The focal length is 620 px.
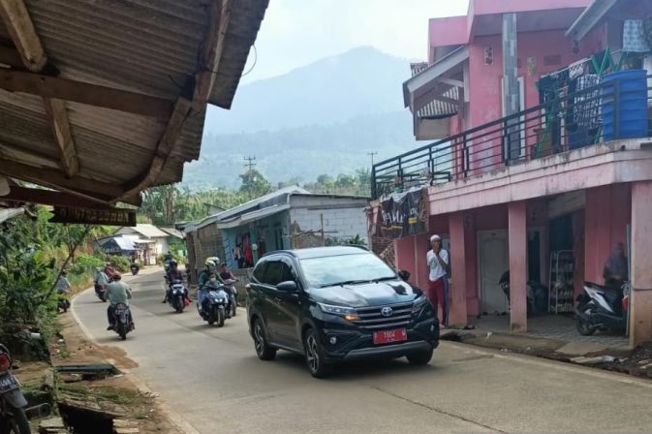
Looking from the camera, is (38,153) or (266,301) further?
(266,301)

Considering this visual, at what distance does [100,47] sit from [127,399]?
19.4 feet

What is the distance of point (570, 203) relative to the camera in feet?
43.7

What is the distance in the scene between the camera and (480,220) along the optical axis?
15319 mm

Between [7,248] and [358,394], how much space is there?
8705mm

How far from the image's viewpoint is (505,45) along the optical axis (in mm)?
13406

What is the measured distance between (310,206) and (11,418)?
18716mm

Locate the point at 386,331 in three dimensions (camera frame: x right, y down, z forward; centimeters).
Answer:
(79, 151, 819)

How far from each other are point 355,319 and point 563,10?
9.24m

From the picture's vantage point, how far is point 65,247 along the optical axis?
1433 inches

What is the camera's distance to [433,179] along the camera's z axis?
14.9m

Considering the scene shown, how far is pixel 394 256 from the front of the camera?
63.3 ft

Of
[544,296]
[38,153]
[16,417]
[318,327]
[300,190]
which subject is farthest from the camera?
[300,190]

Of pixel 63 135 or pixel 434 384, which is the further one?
pixel 434 384

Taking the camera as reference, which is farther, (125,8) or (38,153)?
(38,153)

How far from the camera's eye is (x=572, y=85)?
11.1 m

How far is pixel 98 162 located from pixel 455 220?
845cm

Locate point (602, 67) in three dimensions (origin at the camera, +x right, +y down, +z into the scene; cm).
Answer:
(486, -263, 1084)

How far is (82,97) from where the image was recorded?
3.93 m

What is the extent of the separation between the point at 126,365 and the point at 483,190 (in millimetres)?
7532

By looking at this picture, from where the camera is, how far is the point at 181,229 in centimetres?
4361

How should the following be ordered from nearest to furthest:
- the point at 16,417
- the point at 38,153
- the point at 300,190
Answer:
the point at 16,417, the point at 38,153, the point at 300,190

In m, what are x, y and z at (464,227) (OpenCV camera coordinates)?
(3.18, 0.23, 14.24)
